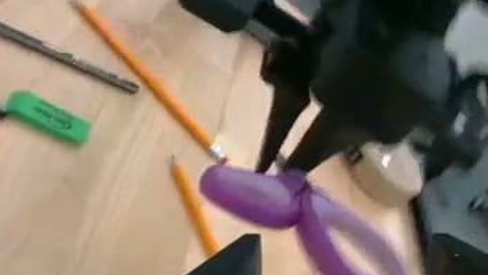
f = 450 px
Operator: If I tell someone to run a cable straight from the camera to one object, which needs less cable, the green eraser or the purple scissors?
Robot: the purple scissors
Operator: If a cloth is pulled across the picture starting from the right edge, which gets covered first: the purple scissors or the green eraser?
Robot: the purple scissors
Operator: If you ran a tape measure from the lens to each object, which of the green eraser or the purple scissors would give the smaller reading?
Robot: the purple scissors
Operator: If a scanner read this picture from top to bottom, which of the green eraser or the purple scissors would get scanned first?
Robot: the green eraser
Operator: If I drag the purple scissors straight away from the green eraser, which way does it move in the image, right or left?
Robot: right
